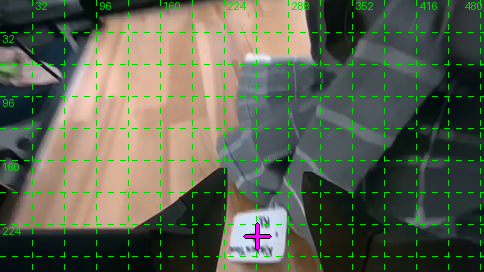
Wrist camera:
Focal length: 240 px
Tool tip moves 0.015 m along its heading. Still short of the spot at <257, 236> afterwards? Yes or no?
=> yes
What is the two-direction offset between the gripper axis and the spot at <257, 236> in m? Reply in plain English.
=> Jog 0.001 m to the left and 0.066 m down.
